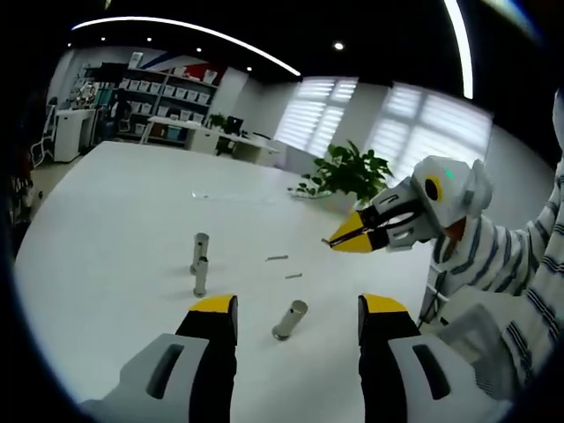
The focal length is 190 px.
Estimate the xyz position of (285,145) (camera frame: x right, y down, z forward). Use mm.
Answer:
(-201, -1473, 3740)

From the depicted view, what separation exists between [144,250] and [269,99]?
5.406 meters

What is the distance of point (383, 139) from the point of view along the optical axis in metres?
2.350

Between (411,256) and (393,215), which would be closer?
(393,215)

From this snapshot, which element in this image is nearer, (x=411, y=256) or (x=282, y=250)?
(x=282, y=250)

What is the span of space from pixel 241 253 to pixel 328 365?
243 millimetres

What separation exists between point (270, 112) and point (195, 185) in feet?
15.189

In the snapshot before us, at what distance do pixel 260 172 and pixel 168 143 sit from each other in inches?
168.83

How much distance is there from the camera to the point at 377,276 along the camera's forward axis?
467 millimetres

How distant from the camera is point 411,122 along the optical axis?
2.047 meters

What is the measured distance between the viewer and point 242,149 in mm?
3430

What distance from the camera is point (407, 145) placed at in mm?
2110

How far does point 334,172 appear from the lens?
0.875 meters

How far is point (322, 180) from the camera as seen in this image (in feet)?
2.910

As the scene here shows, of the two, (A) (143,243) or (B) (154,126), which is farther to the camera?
(B) (154,126)

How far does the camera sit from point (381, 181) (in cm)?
80.8

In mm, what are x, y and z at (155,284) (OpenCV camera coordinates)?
(-186, 91, 186)

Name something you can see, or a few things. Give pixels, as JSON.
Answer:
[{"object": "striped sleeve", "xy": [529, 256]}]
